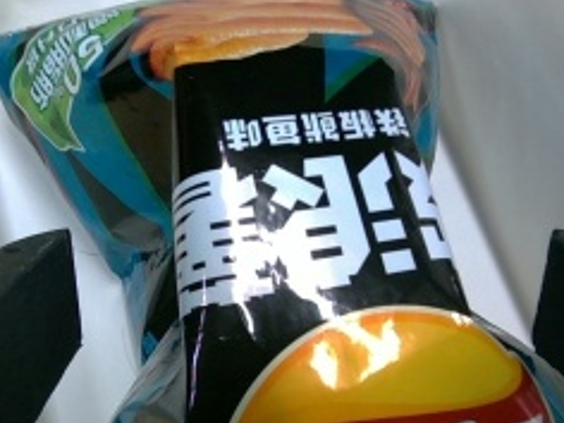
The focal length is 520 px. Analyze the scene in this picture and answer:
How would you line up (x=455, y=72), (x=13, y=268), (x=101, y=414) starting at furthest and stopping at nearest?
(x=455, y=72), (x=101, y=414), (x=13, y=268)

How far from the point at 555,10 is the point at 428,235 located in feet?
0.374

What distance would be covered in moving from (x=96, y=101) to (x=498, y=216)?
0.513ft

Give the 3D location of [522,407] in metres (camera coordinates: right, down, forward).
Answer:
(0.038, 0.031, 0.083)

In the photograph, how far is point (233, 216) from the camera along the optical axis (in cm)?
8.4

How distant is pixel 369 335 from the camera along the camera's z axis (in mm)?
78

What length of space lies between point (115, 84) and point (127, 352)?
0.101 metres

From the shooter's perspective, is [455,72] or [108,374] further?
[455,72]

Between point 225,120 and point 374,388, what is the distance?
0.050m

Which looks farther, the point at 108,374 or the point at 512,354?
the point at 108,374

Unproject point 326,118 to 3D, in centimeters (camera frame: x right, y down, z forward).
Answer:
(0.8, -1.7, 9.4)

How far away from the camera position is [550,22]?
162 millimetres

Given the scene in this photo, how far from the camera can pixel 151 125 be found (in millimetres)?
116

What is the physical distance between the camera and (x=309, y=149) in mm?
90

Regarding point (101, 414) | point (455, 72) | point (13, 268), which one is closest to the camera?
point (13, 268)

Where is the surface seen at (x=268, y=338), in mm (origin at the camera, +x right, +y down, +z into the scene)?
(-2, 19, 77)

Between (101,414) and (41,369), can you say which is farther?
(101,414)

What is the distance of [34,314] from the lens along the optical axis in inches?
3.02

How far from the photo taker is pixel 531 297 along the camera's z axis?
20.1 centimetres

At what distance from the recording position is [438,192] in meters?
0.215

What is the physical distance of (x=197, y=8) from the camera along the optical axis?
0.115 meters

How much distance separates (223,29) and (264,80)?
0.057 feet
